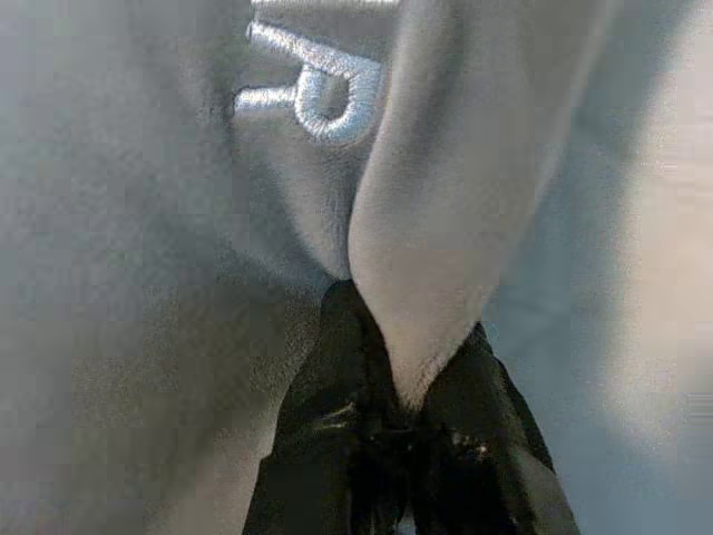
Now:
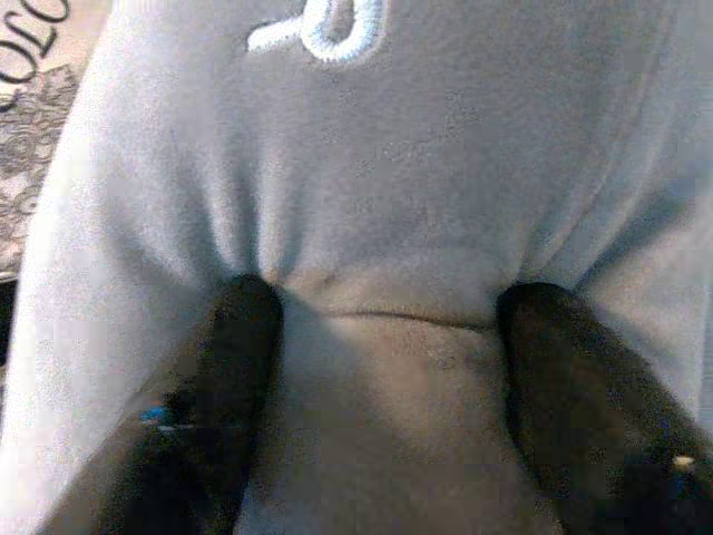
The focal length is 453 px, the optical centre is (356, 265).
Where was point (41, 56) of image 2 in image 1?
out of view
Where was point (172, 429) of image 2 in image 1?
on the gripper
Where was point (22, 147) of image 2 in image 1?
out of view
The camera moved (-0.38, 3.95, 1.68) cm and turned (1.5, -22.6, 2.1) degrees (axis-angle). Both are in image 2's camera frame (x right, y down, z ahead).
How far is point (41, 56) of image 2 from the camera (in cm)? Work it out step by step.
Match in image 1: out of view, so can't triangulate
Depth ≈ 61.4 cm
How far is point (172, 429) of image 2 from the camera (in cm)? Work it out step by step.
Match in image 1: it moves with the camera, so can't triangulate
Depth ≈ 5.9 cm
